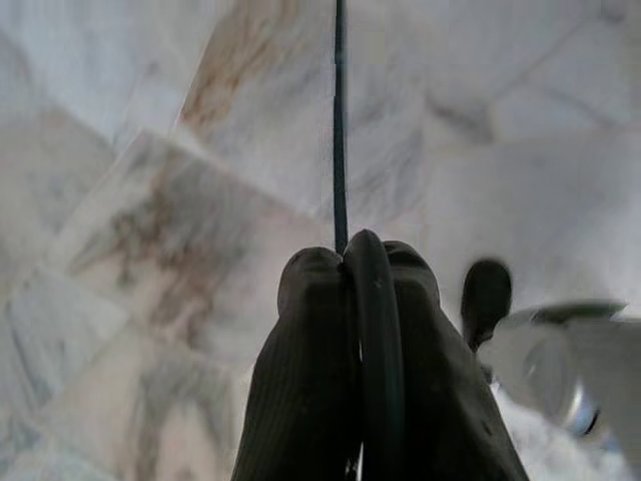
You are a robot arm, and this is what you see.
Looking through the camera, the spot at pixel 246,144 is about 26.7 in away.
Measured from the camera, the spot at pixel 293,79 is 26.1 in away.
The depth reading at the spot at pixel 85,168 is 28.6 in.
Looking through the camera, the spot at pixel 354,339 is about 2.6 in away.
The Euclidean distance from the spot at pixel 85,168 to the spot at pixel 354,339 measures 31.5 in.
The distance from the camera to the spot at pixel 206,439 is 28.5 in.
